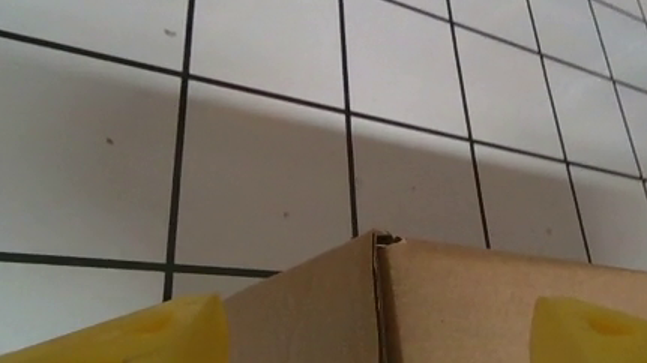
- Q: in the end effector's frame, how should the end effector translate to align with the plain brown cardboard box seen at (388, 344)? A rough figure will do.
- Right 3 mm / down 37 mm.
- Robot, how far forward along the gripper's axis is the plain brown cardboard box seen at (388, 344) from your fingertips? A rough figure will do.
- 29 mm.
